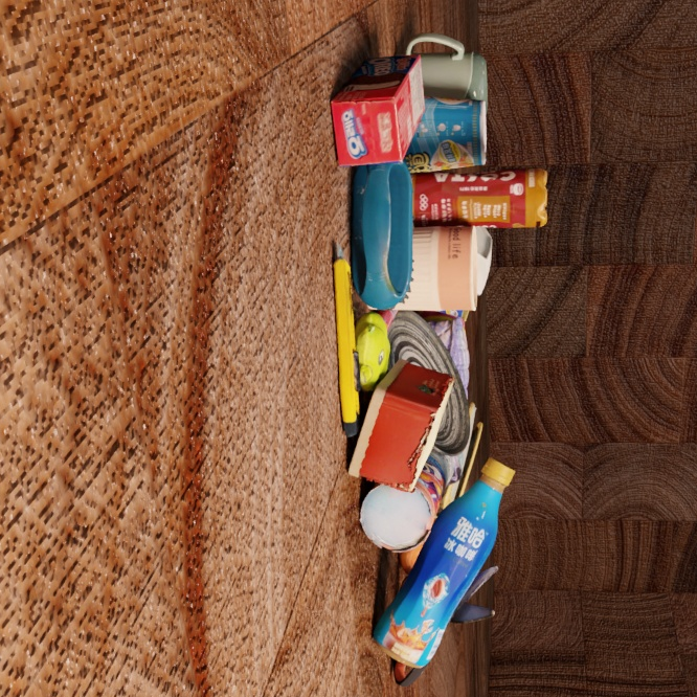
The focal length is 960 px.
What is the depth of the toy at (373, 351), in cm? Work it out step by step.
Edge pixels: (372, 311), (371, 390)
Physical size ~ 7.2 cm
Size in pixels = sqrt((372 - 371)**2 + (390 - 311)**2) = 79 px
Depth = focal length * physical size / size in pixels = 960 * 7.2 / 79 = 87.5 cm
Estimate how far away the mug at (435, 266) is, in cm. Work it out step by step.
Edge pixels: (370, 307), (476, 307)
Physical size ~ 10.5 cm
Size in pixels = 476 - 370 = 106 px
Depth = focal length * physical size / size in pixels = 960 * 10.5 / 106 = 95.1 cm
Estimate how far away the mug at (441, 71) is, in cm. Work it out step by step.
Edge pixels: (406, 54), (480, 55)
Physical size ~ 8.7 cm
Size in pixels = sqrt((480 - 406)**2 + (55 - 54)**2) = 74 px
Depth = focal length * physical size / size in pixels = 960 * 8.7 / 74 = 112.9 cm
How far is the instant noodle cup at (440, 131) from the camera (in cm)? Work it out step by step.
Edge pixels: (405, 157), (486, 157)
Physical size ~ 9.0 cm
Size in pixels = 486 - 405 = 81 px
Depth = focal length * physical size / size in pixels = 960 * 9.0 / 81 = 106.7 cm
